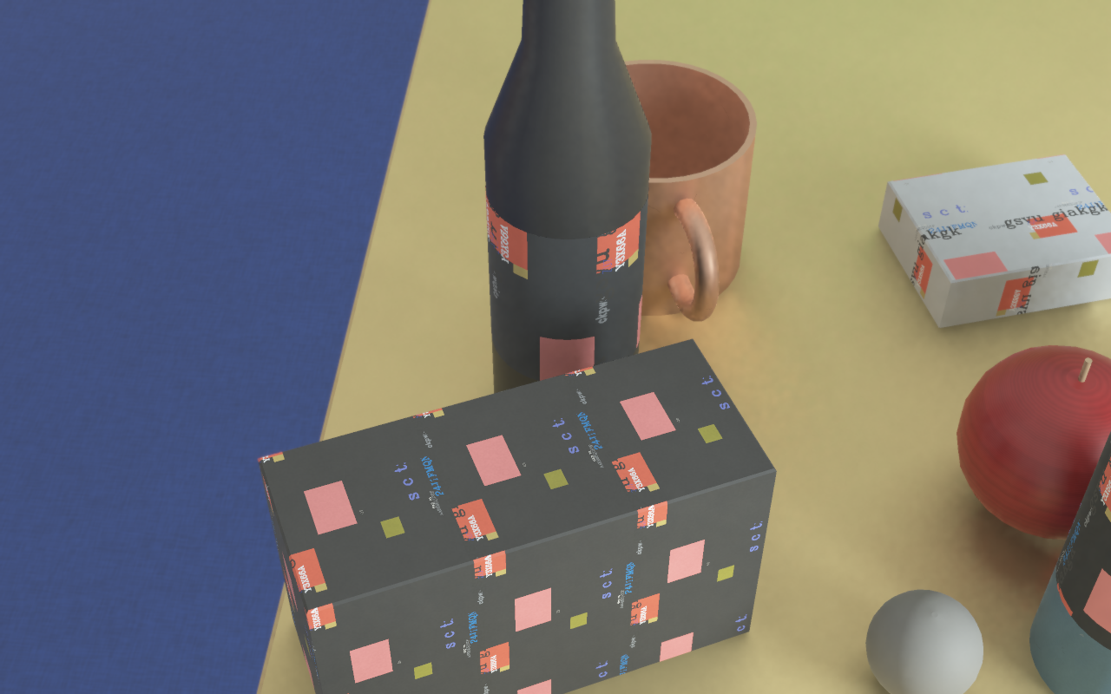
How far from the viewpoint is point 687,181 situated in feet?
1.983

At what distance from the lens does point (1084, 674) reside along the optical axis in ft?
1.652

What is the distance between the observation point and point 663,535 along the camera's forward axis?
475mm

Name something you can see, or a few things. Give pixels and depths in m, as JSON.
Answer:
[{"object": "ball", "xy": [924, 644], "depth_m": 0.493}]

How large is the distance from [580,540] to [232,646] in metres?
0.869

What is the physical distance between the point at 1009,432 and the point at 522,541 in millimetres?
196

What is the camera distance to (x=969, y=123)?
0.758m

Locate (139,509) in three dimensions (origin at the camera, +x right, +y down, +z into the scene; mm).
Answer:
(-386, 151, 1361)

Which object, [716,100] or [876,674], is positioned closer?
[876,674]

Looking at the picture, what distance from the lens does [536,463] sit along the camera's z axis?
475mm

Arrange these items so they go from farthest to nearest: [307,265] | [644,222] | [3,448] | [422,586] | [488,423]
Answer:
[307,265] → [3,448] → [644,222] → [488,423] → [422,586]

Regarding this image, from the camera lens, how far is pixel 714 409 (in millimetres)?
491

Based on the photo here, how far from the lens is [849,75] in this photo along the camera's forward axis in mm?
788

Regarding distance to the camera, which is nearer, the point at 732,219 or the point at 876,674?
the point at 876,674

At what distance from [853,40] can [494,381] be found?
1.098 ft

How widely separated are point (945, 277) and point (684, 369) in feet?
0.608

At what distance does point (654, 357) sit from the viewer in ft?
1.667

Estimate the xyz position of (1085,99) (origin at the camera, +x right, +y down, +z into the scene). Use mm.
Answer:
(279, -130, 773)
